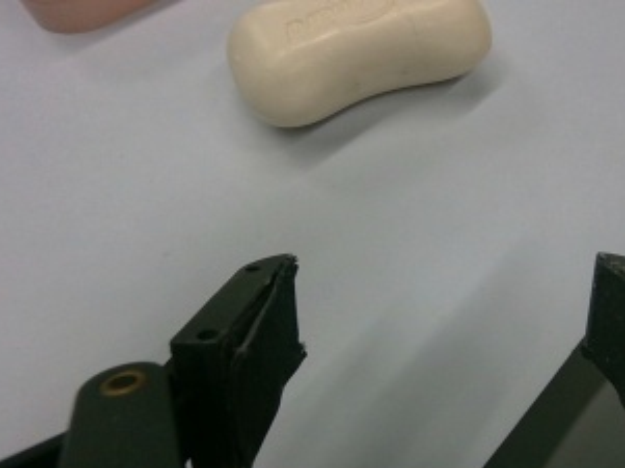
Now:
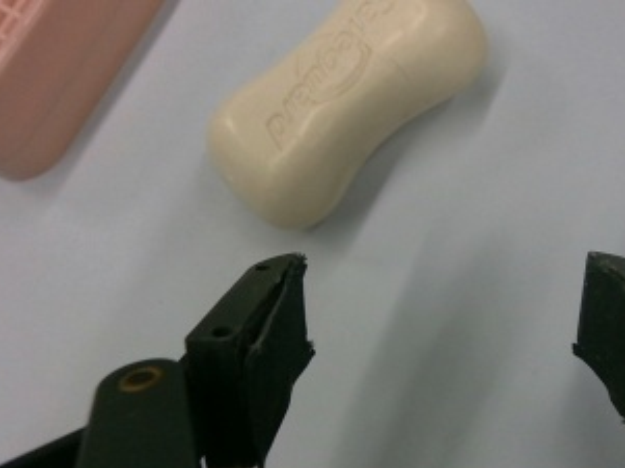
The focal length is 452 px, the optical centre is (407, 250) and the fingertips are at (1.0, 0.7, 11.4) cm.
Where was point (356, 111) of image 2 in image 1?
[365, 42]
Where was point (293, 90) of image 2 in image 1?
[320, 10]
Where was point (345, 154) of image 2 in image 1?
[343, 74]
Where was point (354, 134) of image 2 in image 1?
[357, 60]
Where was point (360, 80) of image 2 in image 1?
[378, 19]
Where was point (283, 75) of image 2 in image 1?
[315, 0]
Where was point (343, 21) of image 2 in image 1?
out of view
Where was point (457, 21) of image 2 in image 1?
[470, 13]
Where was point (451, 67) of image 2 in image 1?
[455, 45]
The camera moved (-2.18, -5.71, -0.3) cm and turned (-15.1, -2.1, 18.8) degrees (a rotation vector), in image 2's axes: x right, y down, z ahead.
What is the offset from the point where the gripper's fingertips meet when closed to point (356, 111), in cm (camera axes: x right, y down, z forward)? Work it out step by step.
Match in image 1: (365, 42)
Lens distortion: small
Corrected for the turn = (365, 42) rotated by (15.1, 2.1, -18.8) degrees = (279, -94)
Shift in y = -94 - 111 = -205 px
Pixels from centre = -94 - 250 = -344 px
Depth = (focal length * move down - pixels from centre * move ahead) / shift = (452 * (-5.71) - (-344) * (-0.3)) / (-205) = (-2580.92 - 103.2) / (-205) = -2684.12 / (-205) = 13.1 cm
Right of the camera = (x - centre x) * depth / focal length = (356 - 407) * 13.1 / 452 = -1.5 cm
Down from the camera = (y - centre y) * depth / focal length = (111 - 250) * 13.1 / 452 = -4.0 cm
Offset = (right, down, depth) - fingertips = (-1.5, -4.0, 13.1) - (1.0, 0.7, 11.4) = (-2.5, -4.7, 1.7) cm
Between the fingers? no
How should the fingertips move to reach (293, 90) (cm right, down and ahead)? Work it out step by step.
Match in image 1: (320, 10)
Lens distortion: small
Corrected for the turn = (320, 10) rotated by (15.1, 2.1, -18.8) degrees = (215, -116)
Shift in y = -116 - 90 = -206 px
Pixels from centre = -116 - 250 = -366 px
Depth = (focal length * move down - pixels from centre * move ahead) / shift = (452 * (-5.71) - (-366) * (-0.3)) / (-206) = (-2580.92 - 109.8) / (-206) = -2690.72 / (-206) = 13.1 cm
Right of the camera = (x - centre x) * depth / focal length = (293 - 407) * 13.1 / 452 = -3.3 cm
Down from the camera = (y - centre y) * depth / focal length = (90 - 250) * 13.1 / 452 = -4.6 cm
Offset = (right, down, depth) - fingertips = (-3.3, -4.6, 13.1) - (1.0, 0.7, 11.4) = (-4.3, -5.3, 1.7) cm
Between the fingers? no
